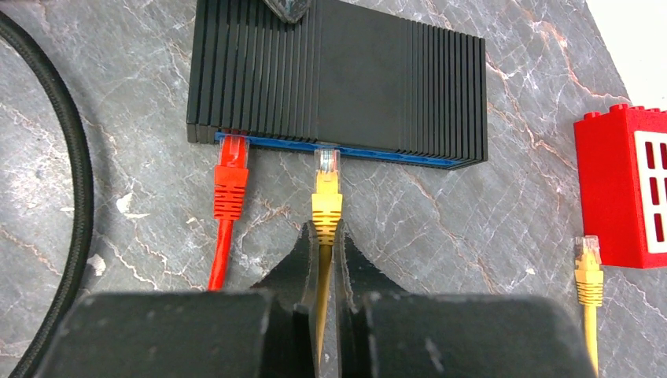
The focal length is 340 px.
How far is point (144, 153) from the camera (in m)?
0.141
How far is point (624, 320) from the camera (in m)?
0.231
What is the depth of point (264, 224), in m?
0.155
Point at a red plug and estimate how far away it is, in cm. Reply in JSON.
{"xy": [230, 173], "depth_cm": 13.7}
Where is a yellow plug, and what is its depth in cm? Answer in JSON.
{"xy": [589, 276], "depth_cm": 21.2}
